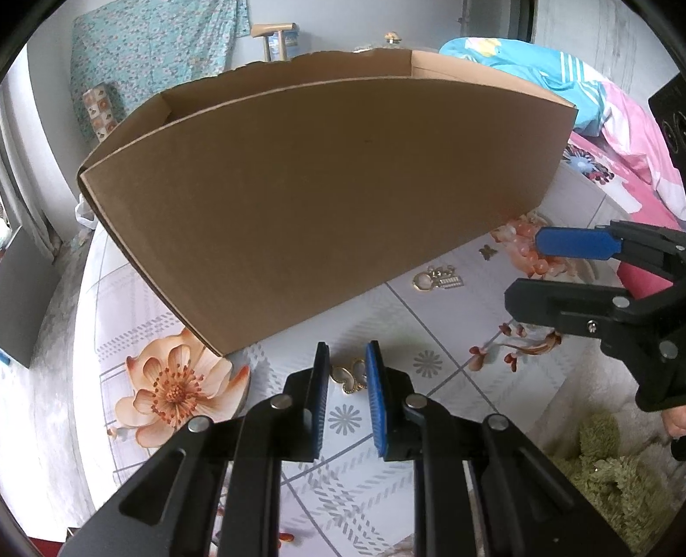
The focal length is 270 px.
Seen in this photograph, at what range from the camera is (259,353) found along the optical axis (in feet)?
0.428

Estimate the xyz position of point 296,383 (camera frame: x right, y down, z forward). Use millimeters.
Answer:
(-17, 38, 91)

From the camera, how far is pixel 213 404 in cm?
11.2

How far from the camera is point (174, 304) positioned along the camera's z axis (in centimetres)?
8.7

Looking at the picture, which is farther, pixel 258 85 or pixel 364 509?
pixel 258 85

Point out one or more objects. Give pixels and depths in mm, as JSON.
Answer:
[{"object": "cardboard box", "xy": [325, 189], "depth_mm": 84}]

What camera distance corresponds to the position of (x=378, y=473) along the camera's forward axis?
9.3cm

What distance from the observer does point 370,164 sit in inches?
3.33

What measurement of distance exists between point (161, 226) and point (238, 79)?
0.224 meters

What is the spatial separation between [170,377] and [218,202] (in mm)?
108

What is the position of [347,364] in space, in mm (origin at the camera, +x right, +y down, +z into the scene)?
(2, 42, 126)

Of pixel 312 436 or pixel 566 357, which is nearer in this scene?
pixel 312 436

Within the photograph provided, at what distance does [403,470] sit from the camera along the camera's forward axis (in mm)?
93

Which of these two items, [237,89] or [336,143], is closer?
[336,143]

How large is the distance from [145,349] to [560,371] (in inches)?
9.84

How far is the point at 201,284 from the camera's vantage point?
87 millimetres

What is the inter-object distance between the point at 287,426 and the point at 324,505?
54 mm

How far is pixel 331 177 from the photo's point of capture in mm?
82
